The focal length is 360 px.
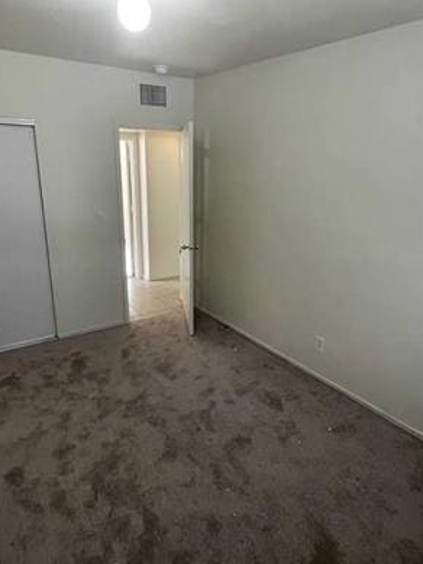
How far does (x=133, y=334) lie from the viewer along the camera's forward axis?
371 centimetres

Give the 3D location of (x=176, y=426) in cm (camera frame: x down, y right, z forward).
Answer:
(96, -24, 245)

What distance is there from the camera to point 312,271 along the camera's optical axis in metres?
2.92

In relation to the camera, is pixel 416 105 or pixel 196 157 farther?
pixel 196 157

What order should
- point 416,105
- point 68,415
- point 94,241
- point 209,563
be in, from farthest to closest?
1. point 94,241
2. point 68,415
3. point 416,105
4. point 209,563

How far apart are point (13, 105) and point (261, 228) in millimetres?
2290

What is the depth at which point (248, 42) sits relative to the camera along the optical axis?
2.46m

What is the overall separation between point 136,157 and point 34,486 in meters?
3.97

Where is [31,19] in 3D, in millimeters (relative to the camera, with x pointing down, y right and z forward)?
(-1523, -1050, 1993)

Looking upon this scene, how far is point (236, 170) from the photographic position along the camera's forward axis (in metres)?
3.40

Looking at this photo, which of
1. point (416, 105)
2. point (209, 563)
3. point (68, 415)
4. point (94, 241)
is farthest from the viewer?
point (94, 241)

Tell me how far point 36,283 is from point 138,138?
2.42m

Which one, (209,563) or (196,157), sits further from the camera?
(196,157)

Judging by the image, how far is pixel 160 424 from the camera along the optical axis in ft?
8.09

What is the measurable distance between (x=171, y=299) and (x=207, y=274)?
0.74 meters

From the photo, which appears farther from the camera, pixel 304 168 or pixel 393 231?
pixel 304 168

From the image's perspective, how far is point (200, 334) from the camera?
3.75m

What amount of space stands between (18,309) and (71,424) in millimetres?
1394

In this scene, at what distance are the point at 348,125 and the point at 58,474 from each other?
279cm

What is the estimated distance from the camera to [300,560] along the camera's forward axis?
5.55 ft

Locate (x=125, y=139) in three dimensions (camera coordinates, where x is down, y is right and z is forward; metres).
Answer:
(-1.91, -1.17, 4.75)

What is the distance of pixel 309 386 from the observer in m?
2.95

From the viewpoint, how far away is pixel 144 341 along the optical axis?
356 centimetres
